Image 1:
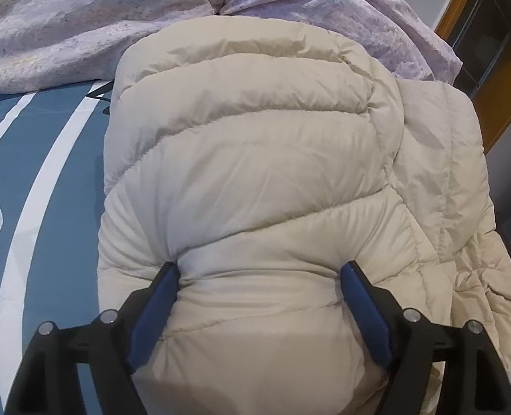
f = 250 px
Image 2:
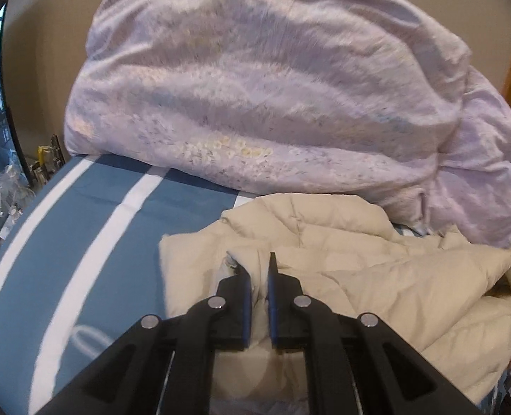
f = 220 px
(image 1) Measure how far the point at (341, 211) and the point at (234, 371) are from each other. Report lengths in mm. ~81 millimeters
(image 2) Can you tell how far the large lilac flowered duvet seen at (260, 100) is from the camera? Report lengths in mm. ~221 millimeters
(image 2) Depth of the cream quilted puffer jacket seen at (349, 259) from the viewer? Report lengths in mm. ~172 millimeters
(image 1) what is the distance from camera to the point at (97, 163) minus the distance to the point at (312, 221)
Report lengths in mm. ~98 millimeters
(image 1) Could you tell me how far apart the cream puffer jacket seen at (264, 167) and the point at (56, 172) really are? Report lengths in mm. ~210 millimeters
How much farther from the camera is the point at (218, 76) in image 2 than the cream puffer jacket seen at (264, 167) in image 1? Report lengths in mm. 122 millimeters
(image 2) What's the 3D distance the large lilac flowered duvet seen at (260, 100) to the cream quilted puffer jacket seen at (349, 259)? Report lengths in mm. ~186 millimeters
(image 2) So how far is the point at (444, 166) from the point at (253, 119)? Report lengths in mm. ~333 millimeters
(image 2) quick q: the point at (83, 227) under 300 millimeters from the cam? yes
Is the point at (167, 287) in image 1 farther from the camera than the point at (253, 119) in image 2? no
